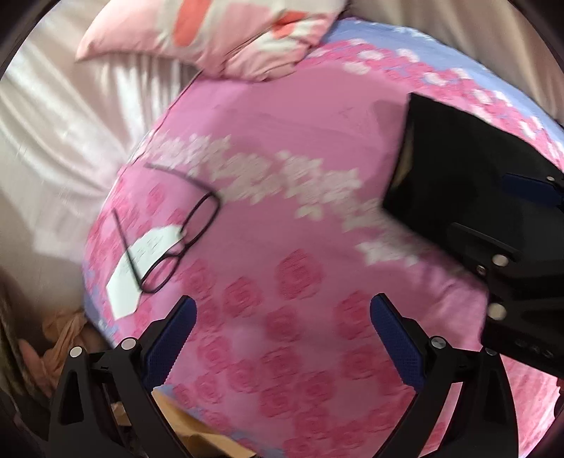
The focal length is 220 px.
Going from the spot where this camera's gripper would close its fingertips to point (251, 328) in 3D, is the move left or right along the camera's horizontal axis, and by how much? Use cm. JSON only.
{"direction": "left", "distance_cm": 2.6}

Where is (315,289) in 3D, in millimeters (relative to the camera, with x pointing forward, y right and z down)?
(164, 25, 41)

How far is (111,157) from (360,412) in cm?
46.6

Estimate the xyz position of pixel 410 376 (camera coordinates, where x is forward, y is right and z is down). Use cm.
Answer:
(6.0, 4.9, 5.3)

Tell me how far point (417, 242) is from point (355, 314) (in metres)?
0.077

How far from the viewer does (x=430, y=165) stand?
155 mm

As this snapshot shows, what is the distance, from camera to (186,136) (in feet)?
0.843

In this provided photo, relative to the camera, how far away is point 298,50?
0.231 meters

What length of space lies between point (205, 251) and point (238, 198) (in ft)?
0.192

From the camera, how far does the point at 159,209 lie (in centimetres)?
22.8

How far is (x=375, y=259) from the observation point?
15.9 cm

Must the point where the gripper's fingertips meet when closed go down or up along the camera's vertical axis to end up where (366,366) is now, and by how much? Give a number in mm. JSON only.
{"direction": "down", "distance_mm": 65}

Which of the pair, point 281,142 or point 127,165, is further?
point 127,165

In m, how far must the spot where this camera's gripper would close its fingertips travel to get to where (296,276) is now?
0.041

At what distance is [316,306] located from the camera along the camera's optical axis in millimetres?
160

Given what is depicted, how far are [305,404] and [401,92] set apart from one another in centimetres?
34.6

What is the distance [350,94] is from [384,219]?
0.537ft

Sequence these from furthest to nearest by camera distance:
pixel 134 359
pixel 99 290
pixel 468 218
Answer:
pixel 99 290
pixel 468 218
pixel 134 359

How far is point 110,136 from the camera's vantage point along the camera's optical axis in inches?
9.65

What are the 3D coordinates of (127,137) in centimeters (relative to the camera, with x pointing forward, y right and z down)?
(27.3, -26.5, -17.0)

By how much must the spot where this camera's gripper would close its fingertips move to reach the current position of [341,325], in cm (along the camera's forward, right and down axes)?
(2.1, 4.4, 3.2)

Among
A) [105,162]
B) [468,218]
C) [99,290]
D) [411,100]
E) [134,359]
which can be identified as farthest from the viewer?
[105,162]

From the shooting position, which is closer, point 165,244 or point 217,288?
point 217,288

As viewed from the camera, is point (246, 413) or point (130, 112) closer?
point (246, 413)

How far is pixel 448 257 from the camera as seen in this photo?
0.472 feet

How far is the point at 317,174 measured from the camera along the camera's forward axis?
7.54 inches
